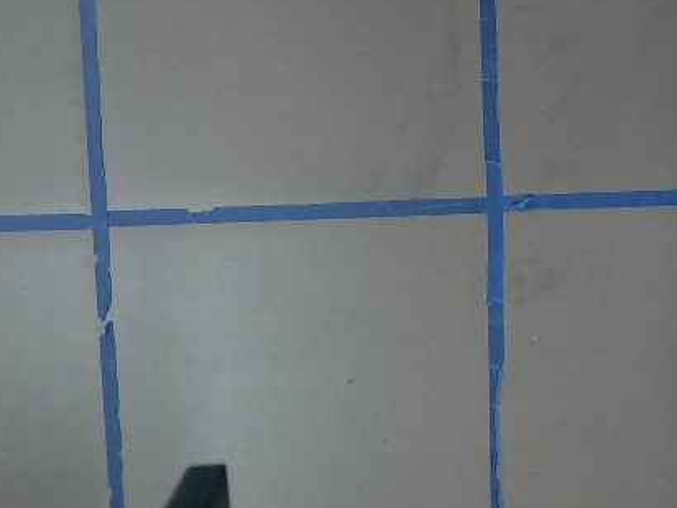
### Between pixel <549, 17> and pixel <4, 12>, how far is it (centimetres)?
32.9 cm.

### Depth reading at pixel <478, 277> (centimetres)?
47.4 cm.

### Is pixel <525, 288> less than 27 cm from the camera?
No.

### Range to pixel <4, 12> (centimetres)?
46.6 cm.

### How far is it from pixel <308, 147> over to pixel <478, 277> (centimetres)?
13.3 cm.

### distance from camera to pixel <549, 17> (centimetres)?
44.7 cm.

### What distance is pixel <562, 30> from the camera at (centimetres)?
44.7 cm.

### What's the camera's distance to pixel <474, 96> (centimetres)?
45.7 cm.

